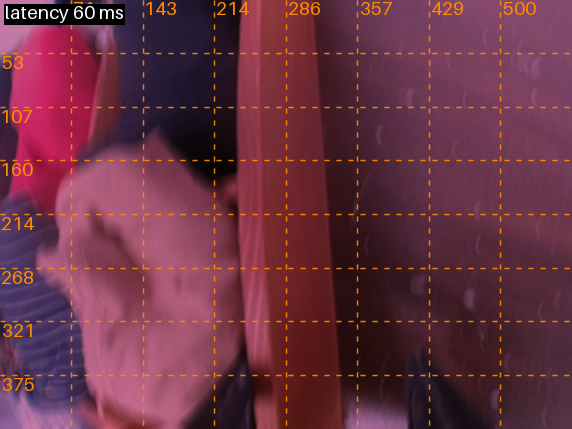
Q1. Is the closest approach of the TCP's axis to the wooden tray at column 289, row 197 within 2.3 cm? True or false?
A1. False.

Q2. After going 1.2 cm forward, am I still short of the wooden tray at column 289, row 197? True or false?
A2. True.

